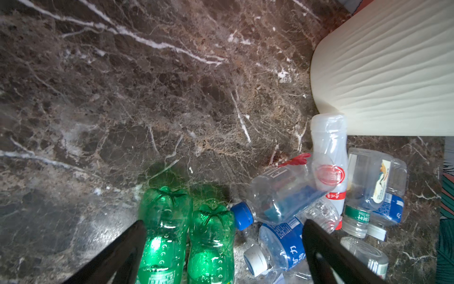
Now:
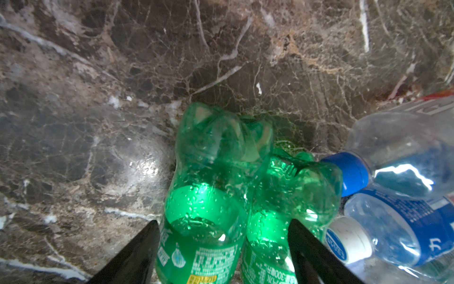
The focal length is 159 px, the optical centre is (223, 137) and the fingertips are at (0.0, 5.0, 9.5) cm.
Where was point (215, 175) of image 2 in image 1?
[159, 229]
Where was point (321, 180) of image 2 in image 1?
[222, 222]
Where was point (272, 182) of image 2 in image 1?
[196, 227]
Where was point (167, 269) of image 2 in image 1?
out of view
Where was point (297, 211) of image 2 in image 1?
[208, 242]
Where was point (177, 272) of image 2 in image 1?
out of view
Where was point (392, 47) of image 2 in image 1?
[263, 138]
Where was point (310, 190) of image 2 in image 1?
[213, 229]
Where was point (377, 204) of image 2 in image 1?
[268, 231]
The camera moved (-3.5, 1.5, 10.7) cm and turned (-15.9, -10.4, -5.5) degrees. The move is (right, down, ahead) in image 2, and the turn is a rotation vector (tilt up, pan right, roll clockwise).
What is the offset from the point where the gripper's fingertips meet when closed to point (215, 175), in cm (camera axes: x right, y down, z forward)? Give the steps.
Same point in image 1: (159, 229)
Lens distortion: small
Without the rotation = (159, 229) rotated by (15.9, 10.4, 5.5) degrees = (190, 170)
Parallax in x = 190 - 215 = -25 px
Pixels from centre = 190 - 223 = -33 px
Depth = (focal length * move right - pixels from centre * move ahead) / parallax = (159 * (-3.5) - (-33) * 10.7) / (-25) = (-556.5 - (-353.1)) / (-25) = -203.4 / (-25) = 8.1 cm
Right of the camera = (x - centre x) * depth / focal length = (215 - 223) * 8.1 / 159 = -0.4 cm
Down from the camera = (y - centre y) * depth / focal length = (175 - 137) * 8.1 / 159 = 1.9 cm
From the fingertips = (right, down, depth) - fingertips = (-0.4, 1.9, 8.1) - (0.0, 5.0, 9.5) = (-0.4, -3.1, -1.4) cm
Would the fingertips close on that exact spot? no
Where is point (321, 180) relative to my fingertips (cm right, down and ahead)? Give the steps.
Same point in image 1: (222, 222)
Lens distortion: small
Without the rotation = (222, 222) rotated by (15.9, 10.4, 5.5) degrees = (244, 173)
Parallax in x = 244 - 321 = -77 px
Pixels from centre = 244 - 223 = 21 px
Depth = (focal length * move right - pixels from centre * move ahead) / parallax = (159 * (-3.5) - 21 * 10.7) / (-77) = (-556.5 - 224.7) / (-77) = -781.2 / (-77) = 10.1 cm
Right of the camera ~ 6.2 cm
Down from the camera ~ 2.5 cm
From the fingertips = (right, down, depth) - fingertips = (6.2, 2.5, 10.1) - (0.0, 5.0, 9.5) = (6.2, -2.5, 0.6) cm
Would the fingertips close on that exact spot? no
